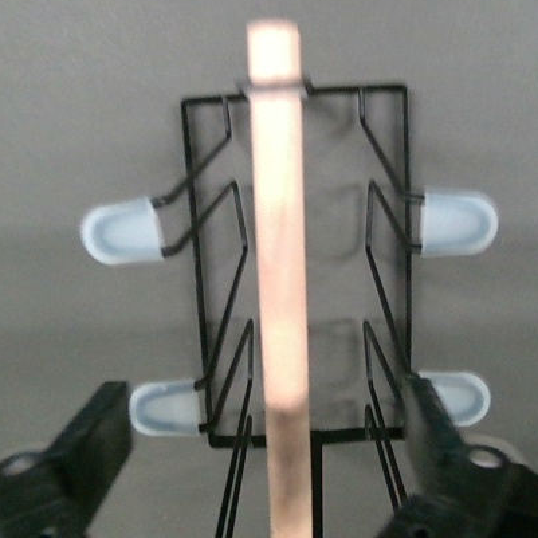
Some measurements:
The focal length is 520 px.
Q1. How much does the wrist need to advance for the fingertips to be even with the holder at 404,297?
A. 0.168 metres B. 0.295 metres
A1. A. 0.168 metres

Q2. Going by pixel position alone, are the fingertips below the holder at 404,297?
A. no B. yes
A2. B. yes

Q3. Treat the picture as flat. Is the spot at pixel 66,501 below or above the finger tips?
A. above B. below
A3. B. below

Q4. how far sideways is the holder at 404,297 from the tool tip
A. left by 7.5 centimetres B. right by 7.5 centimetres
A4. B. right by 7.5 centimetres

